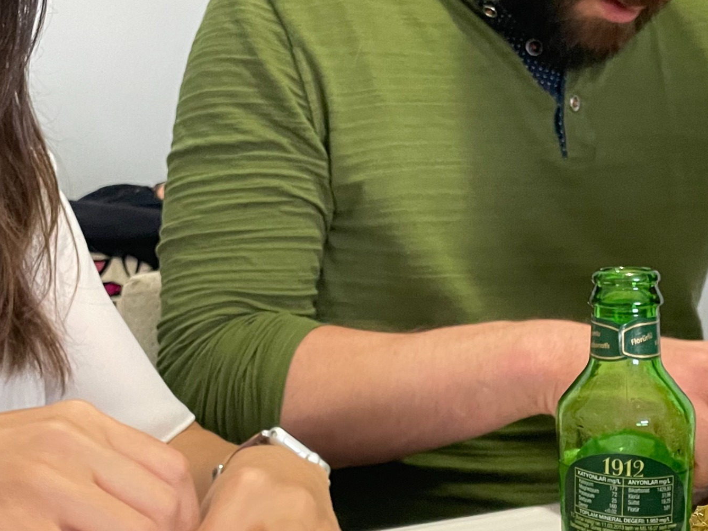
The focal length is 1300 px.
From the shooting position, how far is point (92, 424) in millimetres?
742

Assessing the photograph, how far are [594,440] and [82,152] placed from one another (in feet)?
7.55

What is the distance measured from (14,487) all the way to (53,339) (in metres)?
0.57

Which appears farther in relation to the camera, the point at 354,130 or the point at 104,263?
the point at 104,263

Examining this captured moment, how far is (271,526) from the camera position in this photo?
2.69 ft

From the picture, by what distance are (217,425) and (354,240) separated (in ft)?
0.93

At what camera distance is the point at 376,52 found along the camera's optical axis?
4.93 feet

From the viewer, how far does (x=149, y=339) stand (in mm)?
2383

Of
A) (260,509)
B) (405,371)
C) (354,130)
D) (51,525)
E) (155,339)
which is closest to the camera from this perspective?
(51,525)

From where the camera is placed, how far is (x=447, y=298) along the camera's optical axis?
1.50 m

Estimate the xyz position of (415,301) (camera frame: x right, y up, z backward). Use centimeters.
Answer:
(7, -4, -150)

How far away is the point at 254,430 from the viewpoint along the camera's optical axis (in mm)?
1294

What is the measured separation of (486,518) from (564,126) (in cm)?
61

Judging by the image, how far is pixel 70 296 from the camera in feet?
4.28

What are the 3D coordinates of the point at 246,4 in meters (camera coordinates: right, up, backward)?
(-0.12, 0.30, -1.49)

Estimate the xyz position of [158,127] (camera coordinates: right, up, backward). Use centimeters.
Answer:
(-45, 32, -296)

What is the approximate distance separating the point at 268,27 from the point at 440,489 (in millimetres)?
563

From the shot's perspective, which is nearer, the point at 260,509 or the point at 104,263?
the point at 260,509

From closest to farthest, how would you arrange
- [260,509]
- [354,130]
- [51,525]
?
[51,525], [260,509], [354,130]

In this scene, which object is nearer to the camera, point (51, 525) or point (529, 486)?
point (51, 525)

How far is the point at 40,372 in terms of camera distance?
126cm

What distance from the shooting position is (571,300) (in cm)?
158

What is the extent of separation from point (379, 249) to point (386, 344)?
0.25 metres
